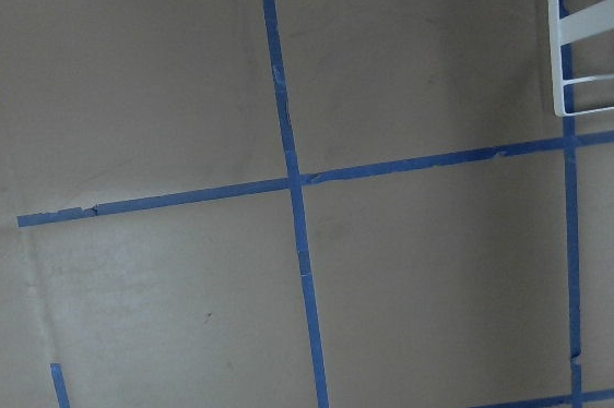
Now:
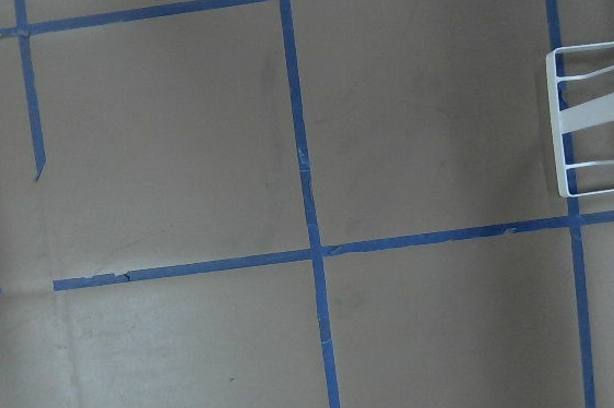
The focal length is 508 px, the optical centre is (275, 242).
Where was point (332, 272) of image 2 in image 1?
[312, 202]
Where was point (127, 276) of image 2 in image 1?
[94, 210]
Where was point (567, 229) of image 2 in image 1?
[561, 151]
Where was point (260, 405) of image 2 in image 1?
[239, 339]
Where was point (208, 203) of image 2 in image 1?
[177, 129]
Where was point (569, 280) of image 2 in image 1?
[561, 206]
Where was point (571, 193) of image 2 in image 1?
[568, 112]
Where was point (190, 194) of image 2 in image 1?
[157, 120]
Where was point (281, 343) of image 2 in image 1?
[259, 276]
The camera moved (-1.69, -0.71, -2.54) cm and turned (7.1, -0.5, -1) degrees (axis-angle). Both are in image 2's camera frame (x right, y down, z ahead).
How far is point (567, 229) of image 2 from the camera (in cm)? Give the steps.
Same point in image 1: (561, 151)
Lens distortion: small
Without the rotation = (561, 151) rotated by (-7.1, 0.5, 1) degrees = (564, 220)
Shift in y = 220 - 229 = -9 px, too small to triangulate
Depth: about 46.6 cm
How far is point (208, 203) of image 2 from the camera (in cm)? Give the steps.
Same point in image 1: (177, 129)
Lens distortion: small
Without the rotation = (177, 129) rotated by (-7.1, 0.5, 1) degrees = (185, 192)
Shift in x = 185 - 208 = -23 px
Pixels from centre = 185 - 275 = -90 px
Depth = (focal length * move right - pixels from centre * move ahead) / shift = (508 * (-1.69) - (-90) * (-2.54)) / (-23) = (-858.52 - 228.6) / (-23) = -1087.12 / (-23) = 47.3 cm
